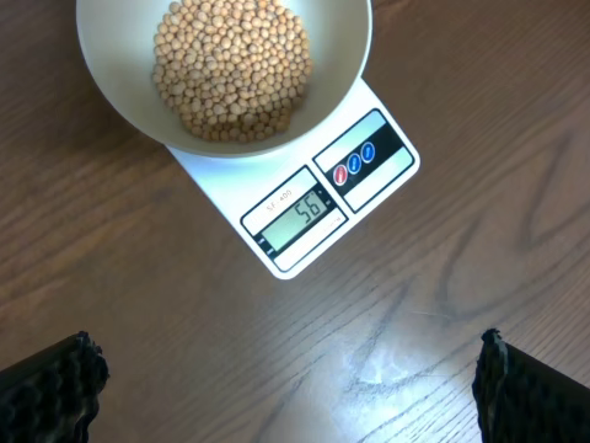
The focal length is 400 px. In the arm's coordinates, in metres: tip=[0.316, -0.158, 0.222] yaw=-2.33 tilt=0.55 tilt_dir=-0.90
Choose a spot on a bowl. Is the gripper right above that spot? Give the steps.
Bowl: at (116, 22)
Where the gripper would land: (266, 287)
Error right in the image ≈ -0.100 m
Error up in the image ≈ 0.170 m
Image right, in the arm's axes = (cos(yaw), sin(yaw)) = (cos(-2.33), sin(-2.33)) = (-0.688, -0.725)
Image up, in the arm's axes = (-sin(yaw), cos(yaw)) = (0.725, -0.688)
Move = error right × image right + error up × image up = -0.100 × (-0.688, -0.725) + 0.170 × (0.725, -0.688) = (0.192, -0.044) m
Target = tip + move = (0.316, -0.158) + (0.192, -0.044) = (0.508, -0.202) m
Length of the move = √(0.192² + (-0.044)²) = 0.197 m
Lined up (within 0.02 m)? 0.197 ≥ 0.02, so no
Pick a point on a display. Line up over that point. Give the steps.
Display: at (307, 209)
Where the gripper would land: (266, 287)
Error right in the image ≈ 0.030 m
Error up in the image ≈ 0.061 m
Image right, in the arm's axes = (cos(yaw), sin(yaw)) = (cos(-2.33), sin(-2.33)) = (-0.688, -0.725)
Image up, in the arm's axes = (-sin(yaw), cos(yaw)) = (0.725, -0.688)
Move = error right × image right + error up × image up = 0.030 × (-0.688, -0.725) + 0.061 × (0.725, -0.688) = (0.024, -0.064) m
Target = tip + move = (0.316, -0.158) + (0.024, -0.064) = (0.340, -0.222) m
Length of the move = √(0.024² + (-0.064)²) = 0.068 m
Lined up to begin with (within 0.02 m)? 0.068 ≥ 0.02, so no
